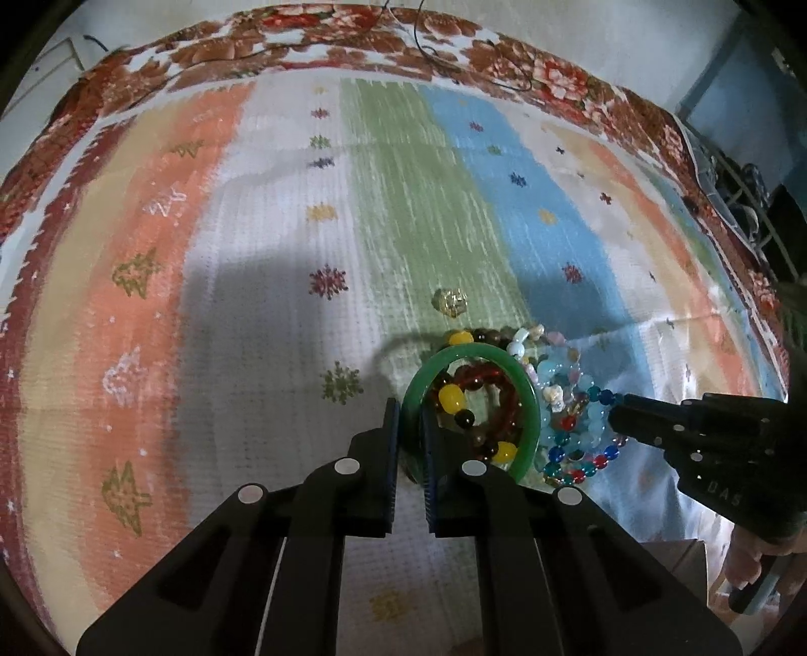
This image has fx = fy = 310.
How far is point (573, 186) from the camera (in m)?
0.303
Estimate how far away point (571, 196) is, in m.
0.287
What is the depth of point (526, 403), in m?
0.132
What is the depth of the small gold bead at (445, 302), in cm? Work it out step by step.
True span ~ 2.3 cm
Endpoints: (431, 302), (467, 304)
Span in pixels = sqrt((467 - 431)**2 + (304 - 302)**2) = 36 px
Depth = focal length * true span / span in pixels = 310 * 2.3 / 36 = 19.8 cm
